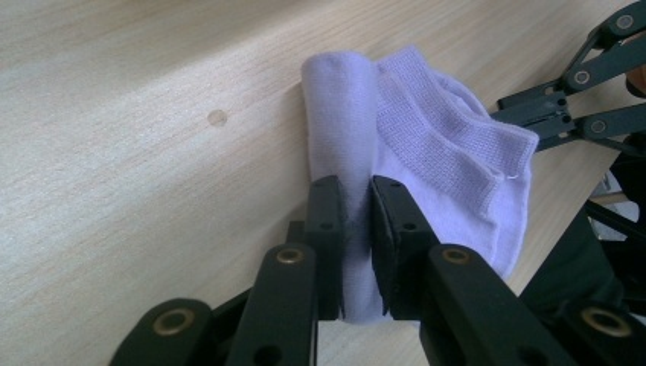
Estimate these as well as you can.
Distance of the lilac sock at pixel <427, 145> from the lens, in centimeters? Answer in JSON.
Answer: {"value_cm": 12.9}
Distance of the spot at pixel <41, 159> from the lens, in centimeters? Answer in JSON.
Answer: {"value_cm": 9.3}
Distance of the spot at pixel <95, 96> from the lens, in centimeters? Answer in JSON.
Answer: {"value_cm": 9.9}
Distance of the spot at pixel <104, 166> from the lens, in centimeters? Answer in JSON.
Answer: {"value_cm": 9.9}
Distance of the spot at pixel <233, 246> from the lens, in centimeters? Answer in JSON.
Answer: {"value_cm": 11.4}
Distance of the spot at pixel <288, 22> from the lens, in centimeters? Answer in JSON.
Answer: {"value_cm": 12.9}
